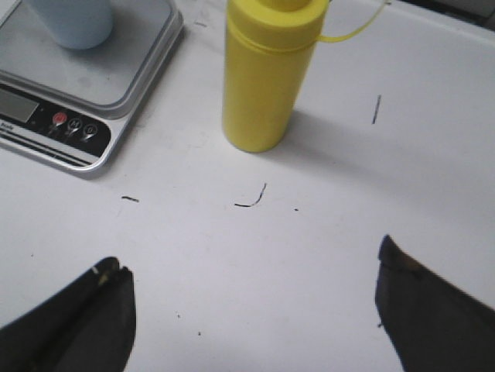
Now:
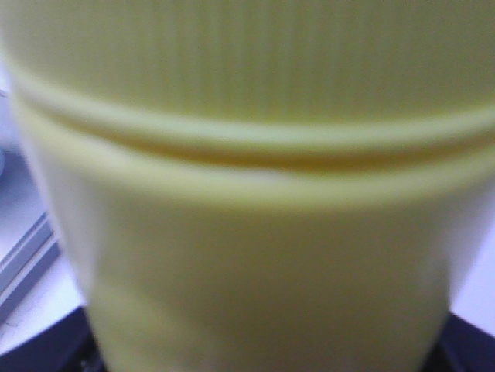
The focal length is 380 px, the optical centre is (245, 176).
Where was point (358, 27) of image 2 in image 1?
out of view
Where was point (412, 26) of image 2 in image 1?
out of view
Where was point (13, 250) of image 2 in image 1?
[137, 74]
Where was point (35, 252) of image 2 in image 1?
[148, 77]
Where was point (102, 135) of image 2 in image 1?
out of view
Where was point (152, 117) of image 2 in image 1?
out of view
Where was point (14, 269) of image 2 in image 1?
[140, 87]
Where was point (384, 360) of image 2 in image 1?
on the gripper
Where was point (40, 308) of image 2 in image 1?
[154, 117]
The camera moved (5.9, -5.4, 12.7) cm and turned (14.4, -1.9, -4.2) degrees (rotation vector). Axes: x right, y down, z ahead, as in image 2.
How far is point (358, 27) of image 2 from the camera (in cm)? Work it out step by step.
Same point in image 1: out of view, so can't triangulate
Estimated depth ≈ 9.5 cm
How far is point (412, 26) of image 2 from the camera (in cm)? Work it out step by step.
Same point in image 1: out of view, so can't triangulate
Estimated depth ≈ 10.3 cm
